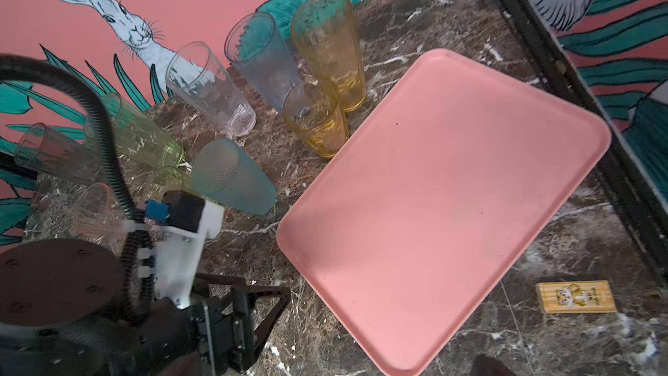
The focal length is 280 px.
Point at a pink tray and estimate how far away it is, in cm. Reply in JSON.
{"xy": [410, 226], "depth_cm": 37.9}
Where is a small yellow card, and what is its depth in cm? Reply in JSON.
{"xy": [584, 296], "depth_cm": 28.5}
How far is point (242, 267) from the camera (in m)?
0.45
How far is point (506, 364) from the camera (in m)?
0.30
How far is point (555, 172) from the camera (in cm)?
33.9
